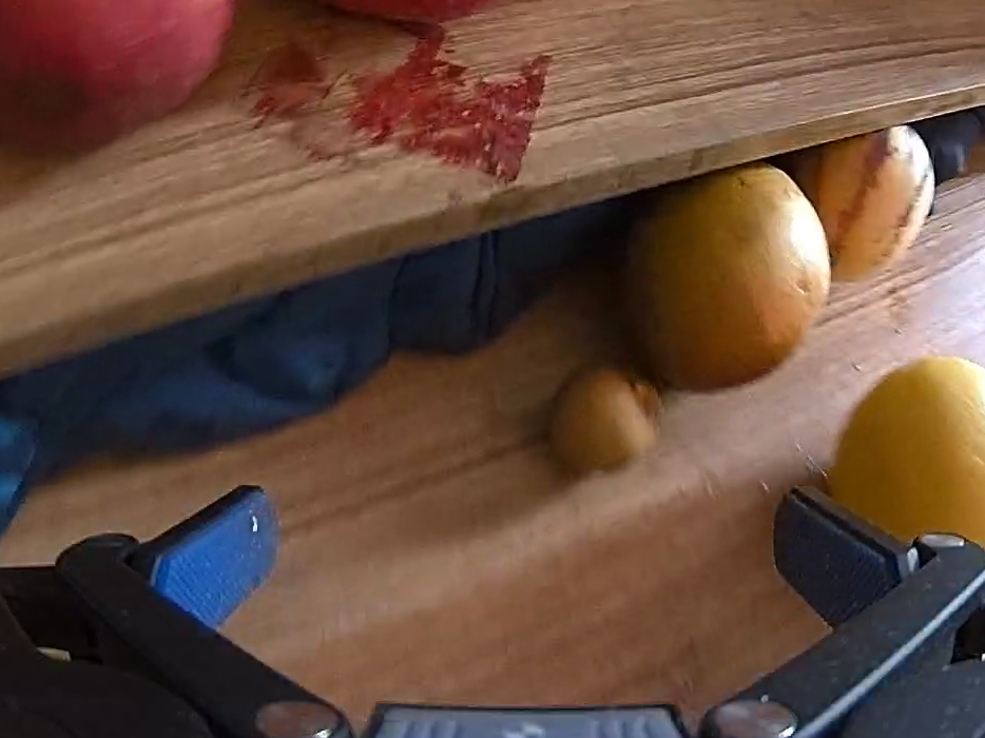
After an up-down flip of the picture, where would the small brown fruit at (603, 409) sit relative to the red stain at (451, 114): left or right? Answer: Right.
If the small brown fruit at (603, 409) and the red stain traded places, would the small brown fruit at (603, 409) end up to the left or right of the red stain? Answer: Left.
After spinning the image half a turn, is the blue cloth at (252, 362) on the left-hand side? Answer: No.
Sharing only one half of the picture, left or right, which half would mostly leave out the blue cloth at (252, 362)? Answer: Right.
